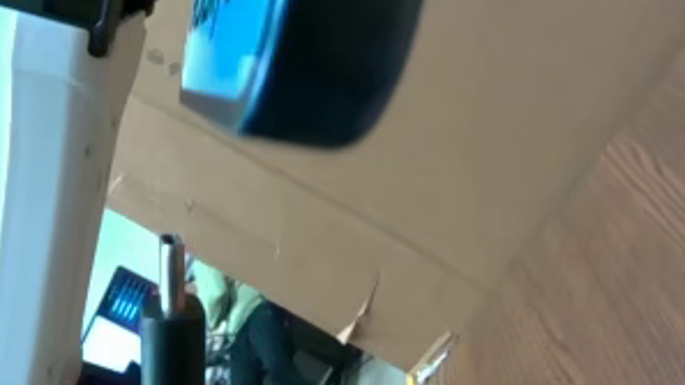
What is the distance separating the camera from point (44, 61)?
225mm

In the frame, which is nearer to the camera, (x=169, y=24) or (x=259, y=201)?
(x=169, y=24)

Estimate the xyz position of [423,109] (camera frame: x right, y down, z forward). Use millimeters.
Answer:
(81, -88, 829)

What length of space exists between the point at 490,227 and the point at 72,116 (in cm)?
68.8

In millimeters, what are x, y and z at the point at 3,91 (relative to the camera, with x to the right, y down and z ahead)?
(-110, -33, 228)

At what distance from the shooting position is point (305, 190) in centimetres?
85.4

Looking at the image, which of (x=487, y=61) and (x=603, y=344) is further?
(x=487, y=61)

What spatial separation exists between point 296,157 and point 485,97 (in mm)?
207

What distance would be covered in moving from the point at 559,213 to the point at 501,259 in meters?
0.079

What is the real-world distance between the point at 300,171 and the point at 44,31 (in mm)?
628

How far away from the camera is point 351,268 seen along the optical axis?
0.886 metres

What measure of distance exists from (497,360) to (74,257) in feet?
2.027

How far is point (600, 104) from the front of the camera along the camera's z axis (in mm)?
835

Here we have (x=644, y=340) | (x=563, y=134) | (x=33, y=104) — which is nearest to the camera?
(x=33, y=104)

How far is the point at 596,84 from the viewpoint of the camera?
0.828 metres

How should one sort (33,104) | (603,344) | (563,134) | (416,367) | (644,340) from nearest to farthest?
1. (33,104)
2. (644,340)
3. (603,344)
4. (563,134)
5. (416,367)

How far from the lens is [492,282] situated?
89.6 cm

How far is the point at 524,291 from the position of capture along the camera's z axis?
0.841 meters

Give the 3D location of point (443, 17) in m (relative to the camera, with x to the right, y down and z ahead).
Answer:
(0.098, -0.178, 0.798)

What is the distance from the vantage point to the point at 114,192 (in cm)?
85.0

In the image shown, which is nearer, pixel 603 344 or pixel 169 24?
pixel 603 344

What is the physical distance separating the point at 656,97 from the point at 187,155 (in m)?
0.484

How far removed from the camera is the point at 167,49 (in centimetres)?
79.7
